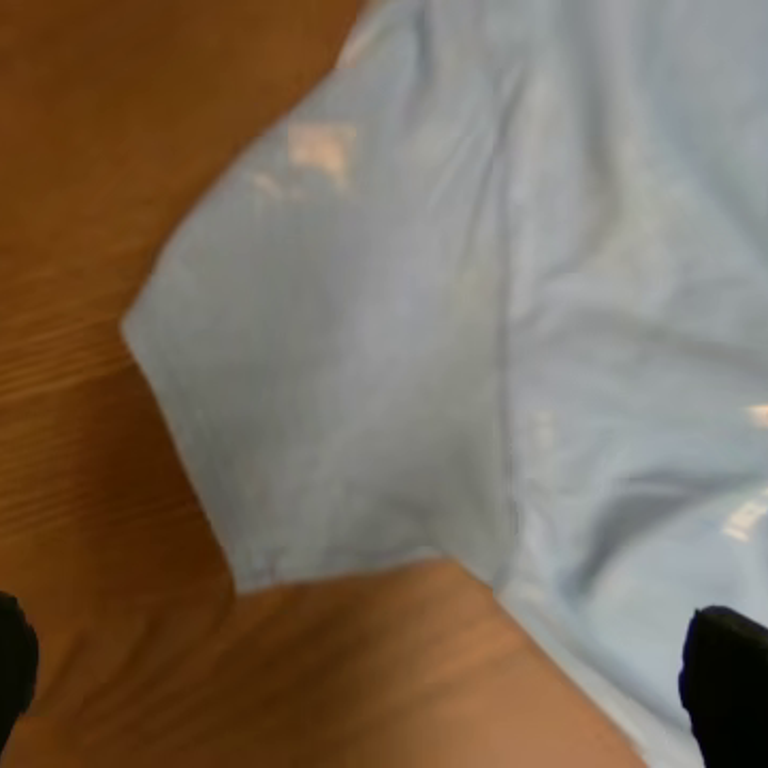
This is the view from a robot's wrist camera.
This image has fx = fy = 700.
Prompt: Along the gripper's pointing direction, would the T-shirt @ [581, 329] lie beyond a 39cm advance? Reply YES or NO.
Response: NO.

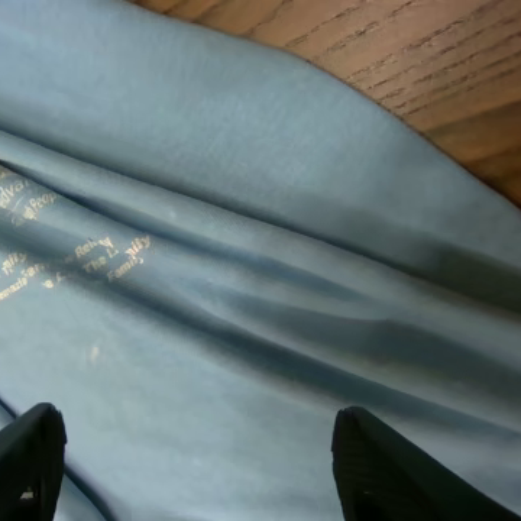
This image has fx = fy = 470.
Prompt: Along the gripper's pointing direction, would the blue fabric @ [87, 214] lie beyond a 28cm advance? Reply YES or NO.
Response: NO.

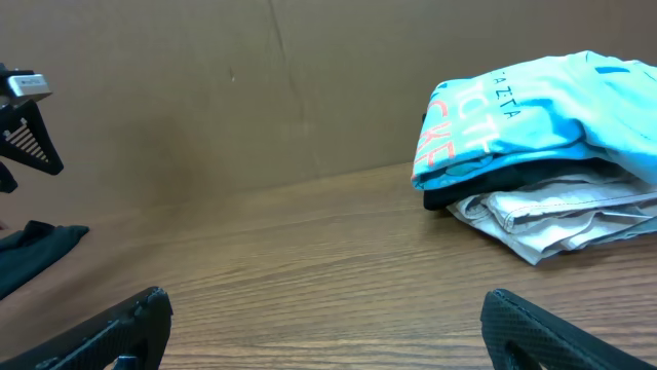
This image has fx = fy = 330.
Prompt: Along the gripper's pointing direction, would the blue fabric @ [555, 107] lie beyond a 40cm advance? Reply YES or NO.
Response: NO.

